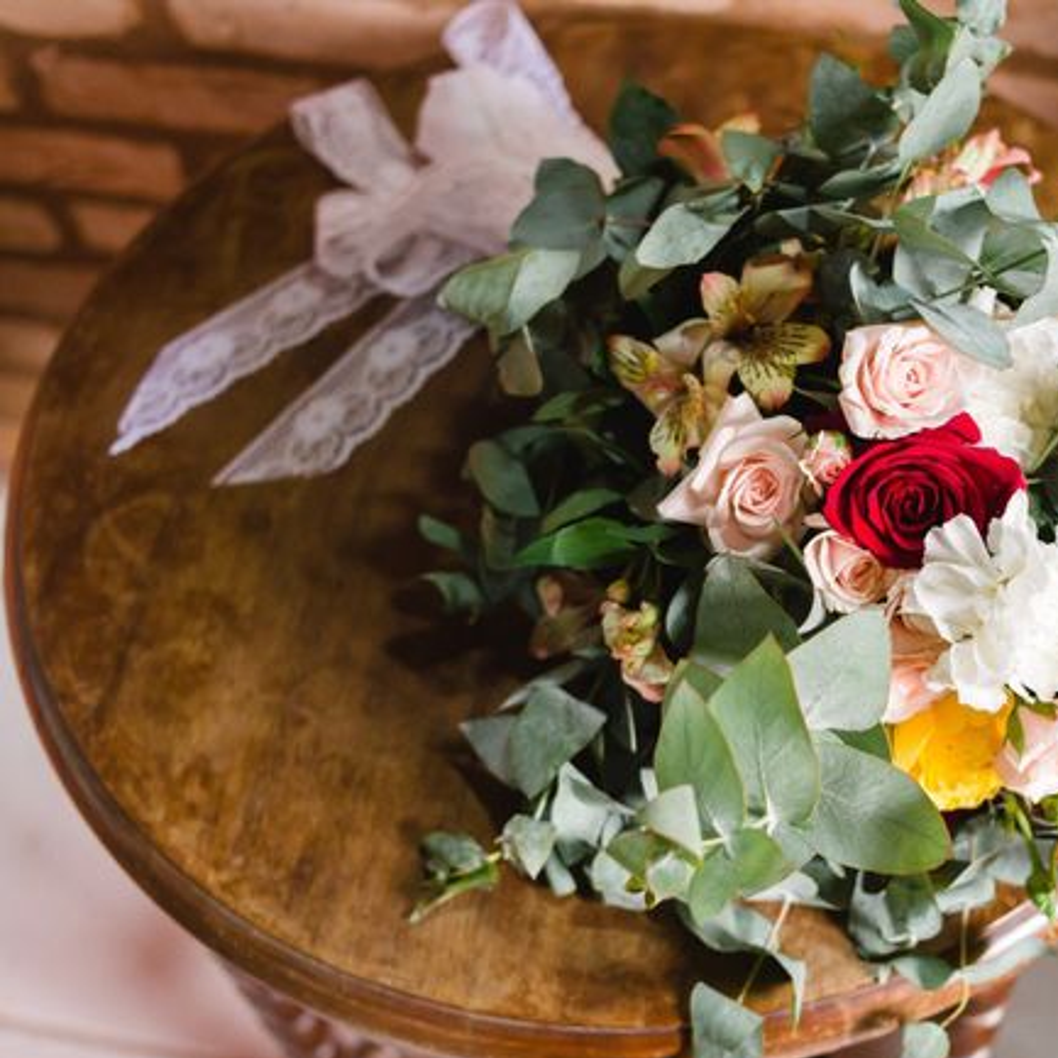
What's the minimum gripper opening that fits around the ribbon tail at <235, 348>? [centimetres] 3 cm
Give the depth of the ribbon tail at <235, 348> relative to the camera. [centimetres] 97 cm
